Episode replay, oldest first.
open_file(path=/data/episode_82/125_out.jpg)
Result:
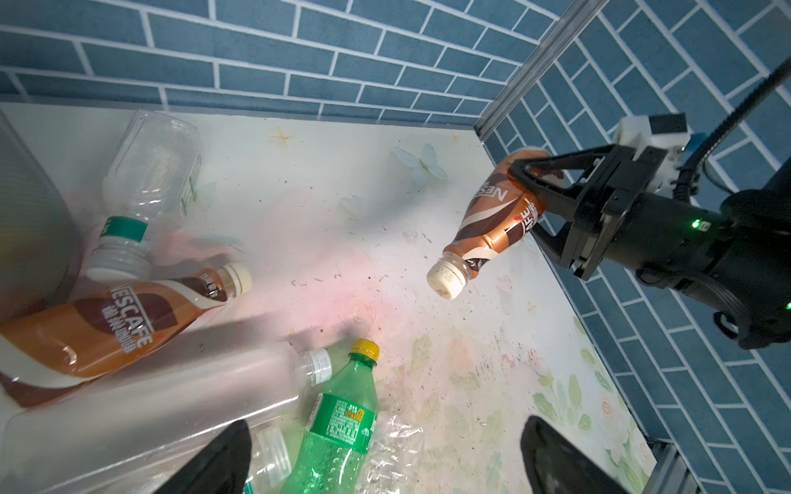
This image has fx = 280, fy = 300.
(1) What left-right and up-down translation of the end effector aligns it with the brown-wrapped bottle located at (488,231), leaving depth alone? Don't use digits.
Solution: right by four inches, up by zero inches
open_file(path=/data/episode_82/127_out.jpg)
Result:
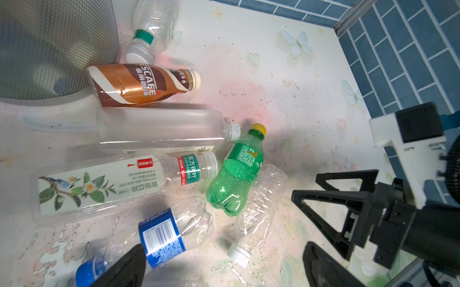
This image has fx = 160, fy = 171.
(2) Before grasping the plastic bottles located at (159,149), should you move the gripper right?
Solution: no
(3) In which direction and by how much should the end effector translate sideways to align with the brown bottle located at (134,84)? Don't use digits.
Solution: left by five inches
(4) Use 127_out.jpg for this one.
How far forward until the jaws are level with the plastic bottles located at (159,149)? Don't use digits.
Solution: six inches
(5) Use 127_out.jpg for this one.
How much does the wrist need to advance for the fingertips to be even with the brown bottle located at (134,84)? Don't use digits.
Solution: seven inches
